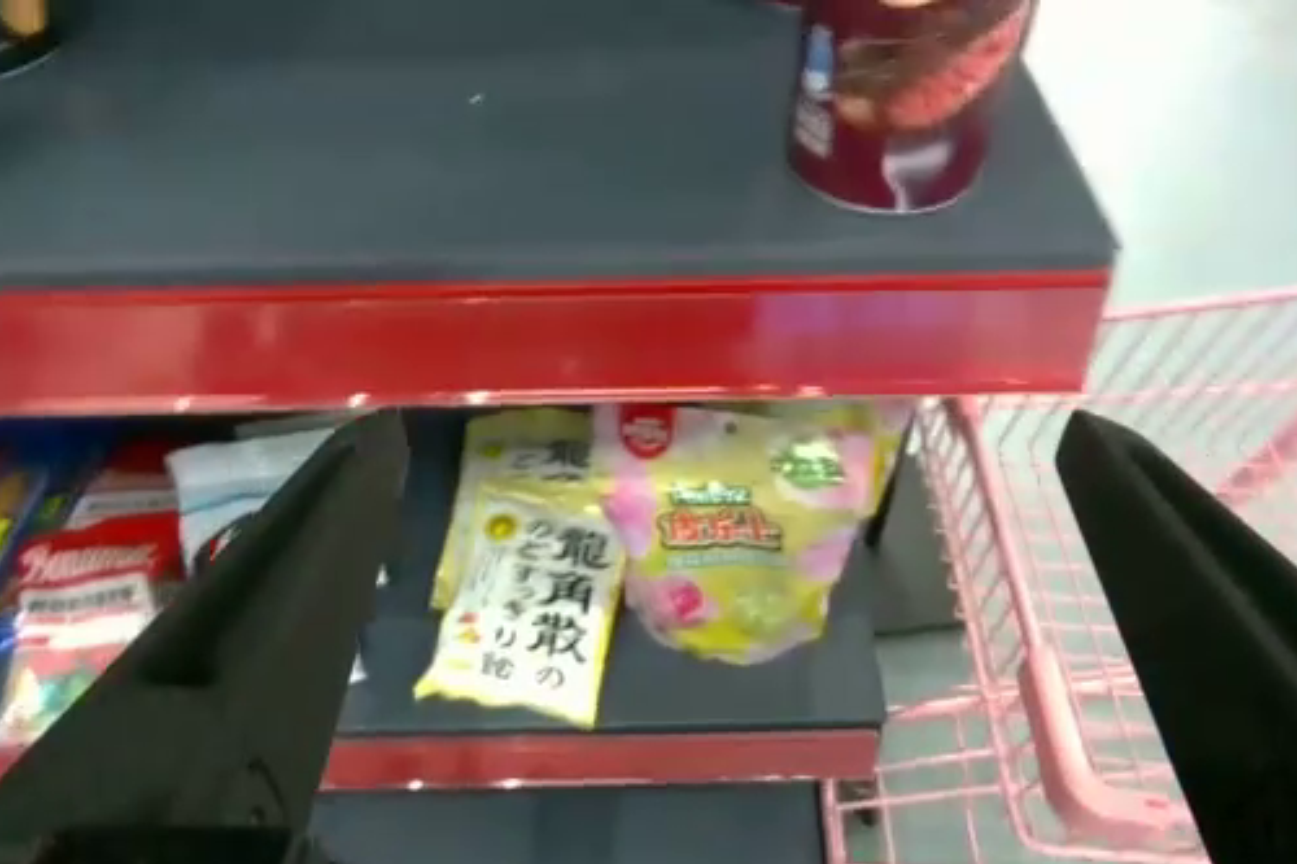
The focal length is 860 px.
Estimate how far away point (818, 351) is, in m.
0.27
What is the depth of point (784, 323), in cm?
26.8
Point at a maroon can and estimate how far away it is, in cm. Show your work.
Position in the image: (906, 60)
Edges: (795, 106), (992, 106)
Span in pixels = 992 - 795 = 197 px
Physical span: about 5.8 cm
Distance = focal length * physical span / span in pixels = 860 * 5.8 / 197 = 25.3 cm
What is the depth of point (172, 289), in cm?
26.7
